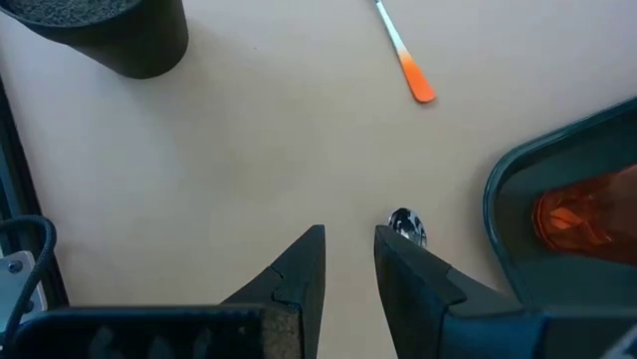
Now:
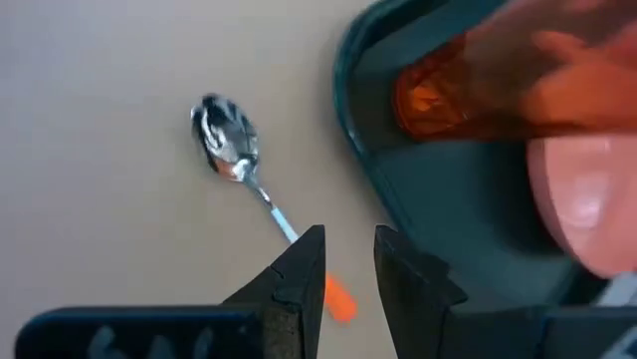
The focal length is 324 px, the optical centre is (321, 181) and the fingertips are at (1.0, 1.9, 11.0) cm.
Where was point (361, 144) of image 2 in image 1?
[503, 249]
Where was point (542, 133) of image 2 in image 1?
out of view
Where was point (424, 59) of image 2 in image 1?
[569, 187]
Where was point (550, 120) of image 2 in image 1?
out of view
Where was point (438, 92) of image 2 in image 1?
[578, 216]
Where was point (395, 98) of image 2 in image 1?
[536, 215]
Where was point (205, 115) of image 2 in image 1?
[399, 221]
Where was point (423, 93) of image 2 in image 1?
[563, 215]
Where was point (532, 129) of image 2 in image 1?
out of view
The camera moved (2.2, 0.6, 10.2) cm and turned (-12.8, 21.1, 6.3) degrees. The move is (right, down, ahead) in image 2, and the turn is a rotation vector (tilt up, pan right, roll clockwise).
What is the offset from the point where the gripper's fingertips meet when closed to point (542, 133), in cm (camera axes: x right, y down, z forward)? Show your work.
Match in image 1: out of view, so can't triangulate
Depth by eye ≈ 16.6 cm
Right of the camera ≈ 11.5 cm
Down from the camera ≈ -2.5 cm
From the fingertips = (right, down, depth) − fingertips = (11.5, -2.5, 16.6) − (1.0, 1.9, 11.0) = (10.5, -4.4, 5.6) cm
Between the fingers? no
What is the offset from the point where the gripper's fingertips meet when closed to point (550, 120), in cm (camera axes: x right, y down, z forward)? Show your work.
Match in image 1: out of view, so can't triangulate
Depth by eye ≈ 15.5 cm
Right of the camera ≈ 11.1 cm
Down from the camera ≈ -3.0 cm
From the fingertips = (right, down, depth) − fingertips = (11.1, -3.0, 15.5) − (1.0, 1.9, 11.0) = (10.1, -4.9, 4.5) cm
Between the fingers? no
